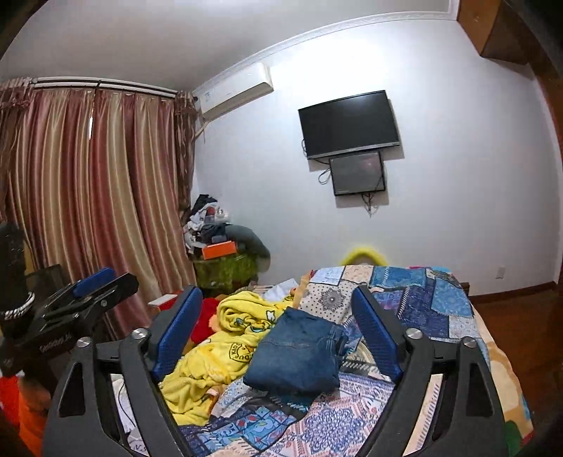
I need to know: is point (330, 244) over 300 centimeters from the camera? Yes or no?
no
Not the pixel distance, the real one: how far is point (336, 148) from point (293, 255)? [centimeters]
It comes to 99.6 centimeters.
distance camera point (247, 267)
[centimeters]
I'd say 199.1 centimeters.
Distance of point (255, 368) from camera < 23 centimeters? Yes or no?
no
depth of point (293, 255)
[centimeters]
Estimated at 194.6 centimeters.
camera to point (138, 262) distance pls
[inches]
I'd say 62.5 inches.
